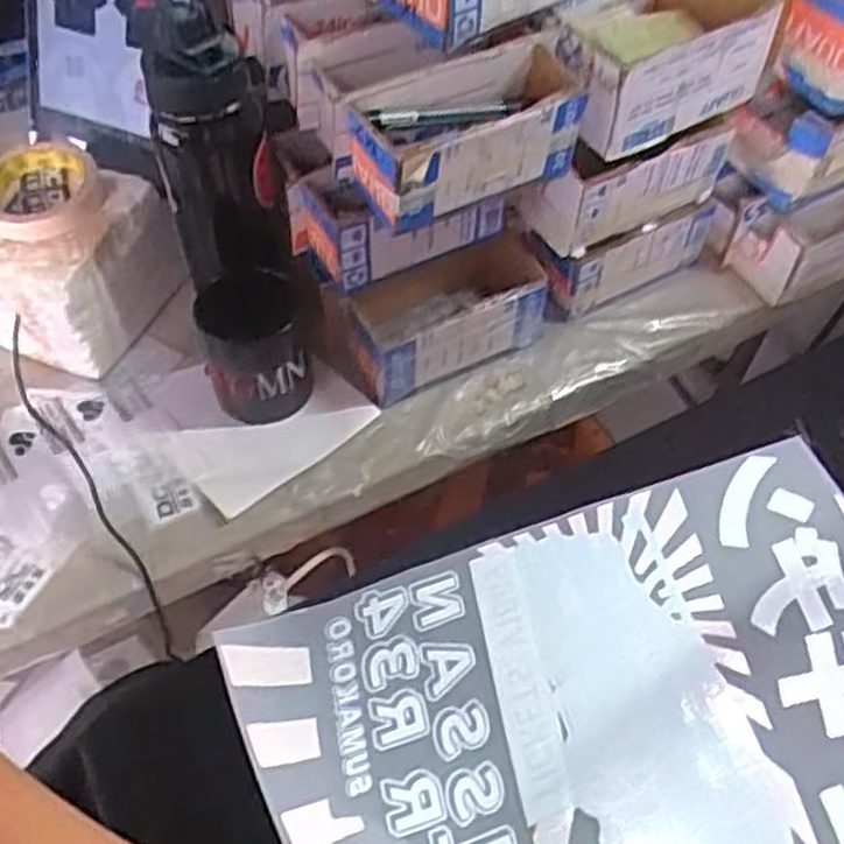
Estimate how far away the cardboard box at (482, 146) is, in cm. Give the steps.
Edge pixels: (352, 173), (585, 88)
True span ≈ 17.4 cm
Apparent span = sqrt((585 - 352)^2 + (173 - 88)^2) = 248 px
Focal length ≈ 870 px
Distance = focal length * true span / apparent span = 870 * 17.4 / 248 = 61.0 cm
